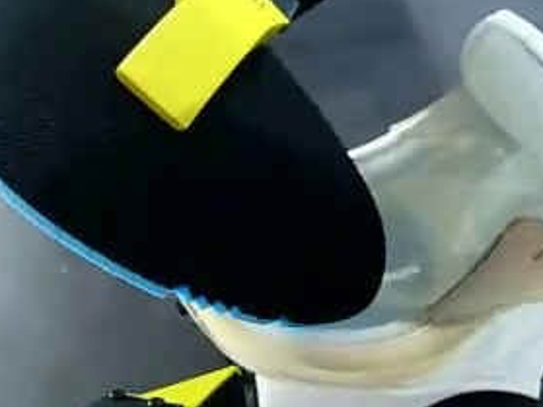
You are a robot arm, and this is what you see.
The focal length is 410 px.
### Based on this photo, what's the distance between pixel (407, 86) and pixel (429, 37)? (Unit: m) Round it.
approximately 0.09 meters

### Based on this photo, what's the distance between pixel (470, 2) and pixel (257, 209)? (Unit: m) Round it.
approximately 0.44 meters

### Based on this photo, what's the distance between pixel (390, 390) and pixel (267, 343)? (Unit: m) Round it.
approximately 0.06 meters

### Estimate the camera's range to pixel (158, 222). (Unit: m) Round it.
approximately 0.08 meters

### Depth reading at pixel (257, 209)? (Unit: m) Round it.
approximately 0.09 meters

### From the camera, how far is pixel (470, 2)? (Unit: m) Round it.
approximately 0.40 meters

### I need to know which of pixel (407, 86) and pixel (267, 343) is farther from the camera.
pixel (407, 86)

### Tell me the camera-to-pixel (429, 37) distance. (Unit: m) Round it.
approximately 0.36 meters

